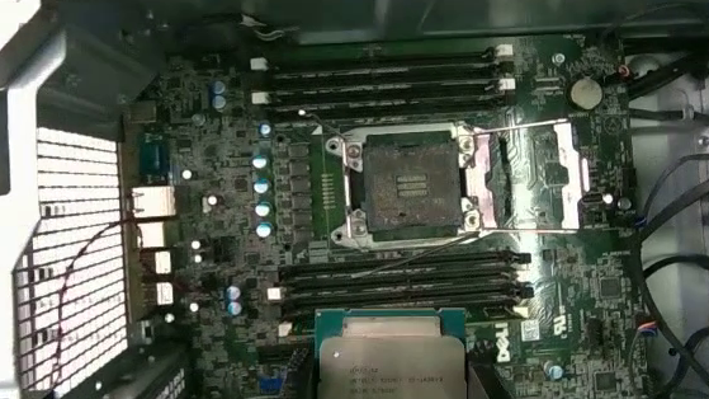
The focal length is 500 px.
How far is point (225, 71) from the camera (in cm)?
31.3
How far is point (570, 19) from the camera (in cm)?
30.2
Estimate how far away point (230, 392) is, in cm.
30.7
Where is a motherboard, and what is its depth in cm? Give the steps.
Position in the image: (426, 174)
Edges: (179, 242), (629, 230)
Apparent size = √((629 - 179)² + (242 - 230)²) = 450 px
Real size ≈ 28.3 cm
Depth = focal length · real size / apparent size = 500 · 28.3 / 450 = 31.4 cm
